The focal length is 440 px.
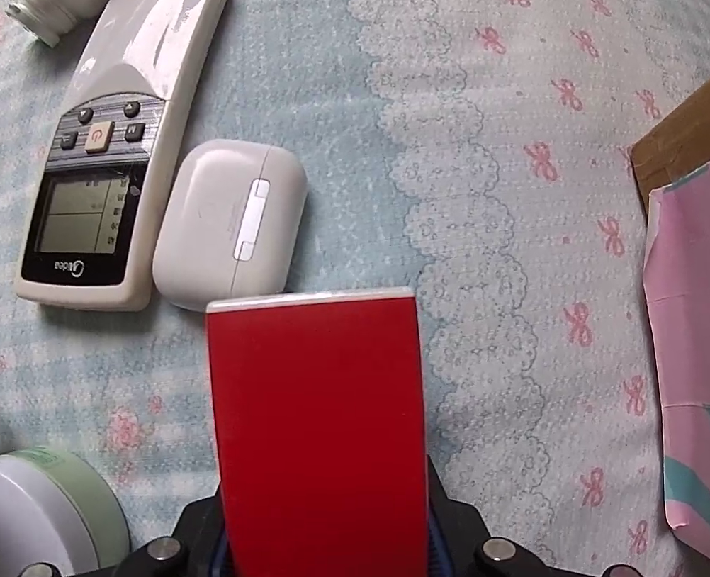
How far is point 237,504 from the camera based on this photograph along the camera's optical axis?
0.07 meters

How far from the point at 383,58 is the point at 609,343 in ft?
0.45

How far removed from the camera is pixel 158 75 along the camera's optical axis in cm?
13.7

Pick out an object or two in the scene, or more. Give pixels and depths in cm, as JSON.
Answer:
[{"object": "red box", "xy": [320, 475], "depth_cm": 7.6}]

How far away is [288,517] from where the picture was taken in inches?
2.92

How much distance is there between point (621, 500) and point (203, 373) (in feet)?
0.54

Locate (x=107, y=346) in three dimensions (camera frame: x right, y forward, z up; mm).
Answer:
(-88, 136, -18)

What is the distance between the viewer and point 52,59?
0.511ft

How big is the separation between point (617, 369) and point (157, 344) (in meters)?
0.17

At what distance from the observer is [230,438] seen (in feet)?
0.25

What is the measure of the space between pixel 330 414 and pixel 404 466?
17 mm

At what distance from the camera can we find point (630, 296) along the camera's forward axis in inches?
5.66

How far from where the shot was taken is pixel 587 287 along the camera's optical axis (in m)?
0.14

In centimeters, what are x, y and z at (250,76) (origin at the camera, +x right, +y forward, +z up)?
(-3.9, 15.4, 8.5)

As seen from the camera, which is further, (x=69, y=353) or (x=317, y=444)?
(x=69, y=353)

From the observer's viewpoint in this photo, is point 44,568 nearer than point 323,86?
Yes

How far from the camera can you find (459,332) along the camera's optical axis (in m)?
0.14
